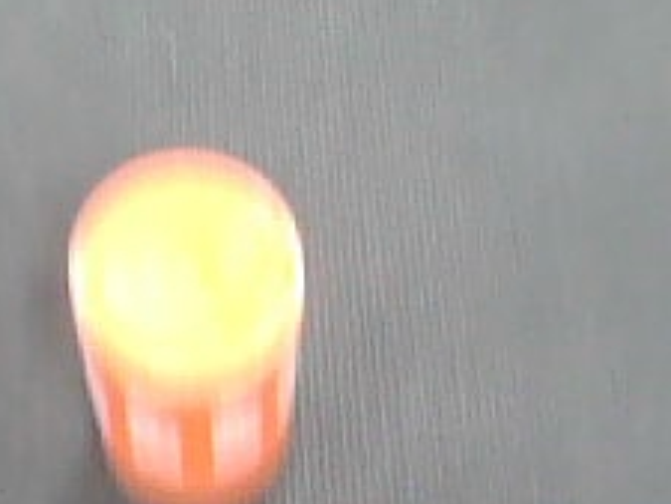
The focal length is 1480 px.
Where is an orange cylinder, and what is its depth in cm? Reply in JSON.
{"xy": [183, 329], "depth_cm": 27.5}
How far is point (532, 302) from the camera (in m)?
0.360
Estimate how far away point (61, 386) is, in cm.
35.3
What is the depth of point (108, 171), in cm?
37.9
